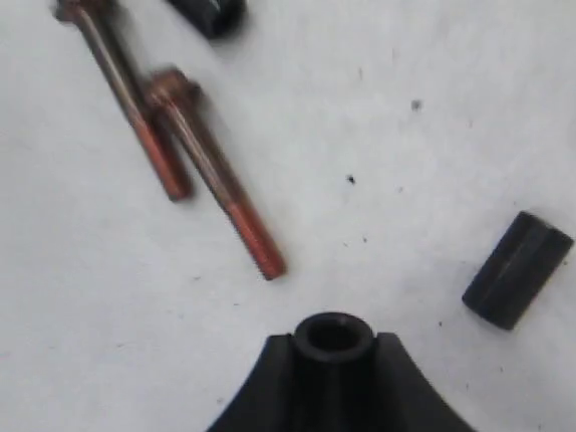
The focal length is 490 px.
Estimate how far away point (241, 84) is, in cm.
18.0
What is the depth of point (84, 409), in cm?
21.3
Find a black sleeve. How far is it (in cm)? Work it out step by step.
Location: (333, 423)
Edge pixels: (299, 394), (368, 394)
Span in the image = 368 − 299 = 69 px
True span ≈ 1.5 cm
Depth = focal length × true span ÷ span in the image = 490 × 1.5 ÷ 69 = 10.7 cm
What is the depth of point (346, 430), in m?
0.11
